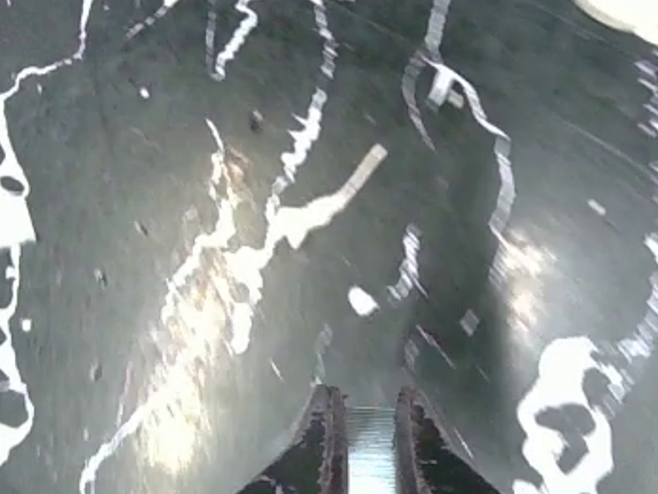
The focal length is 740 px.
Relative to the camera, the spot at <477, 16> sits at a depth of 18.2 cm.
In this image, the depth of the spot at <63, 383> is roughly 20.7 cm.
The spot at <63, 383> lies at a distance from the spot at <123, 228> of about 4.7 cm.
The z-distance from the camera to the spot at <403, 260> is 19.0 cm.
